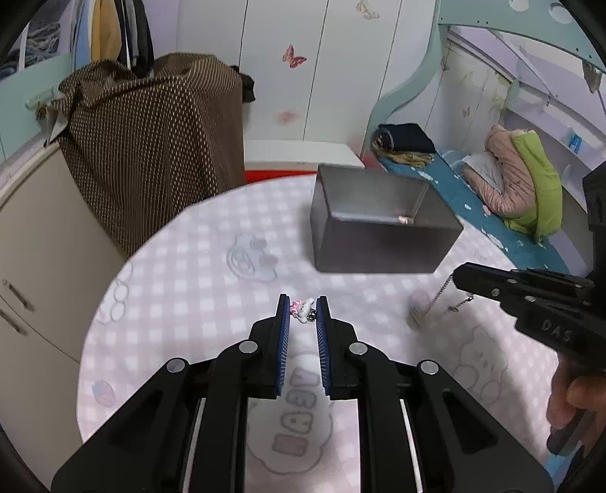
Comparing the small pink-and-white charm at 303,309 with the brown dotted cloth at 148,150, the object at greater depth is the brown dotted cloth.
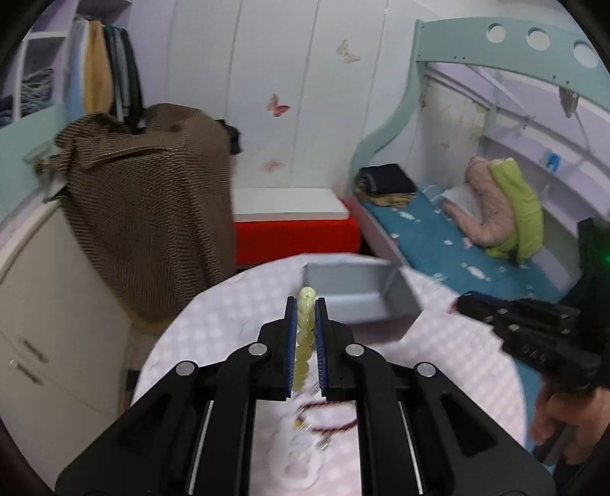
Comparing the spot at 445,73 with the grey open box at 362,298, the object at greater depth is the spot at 445,73.
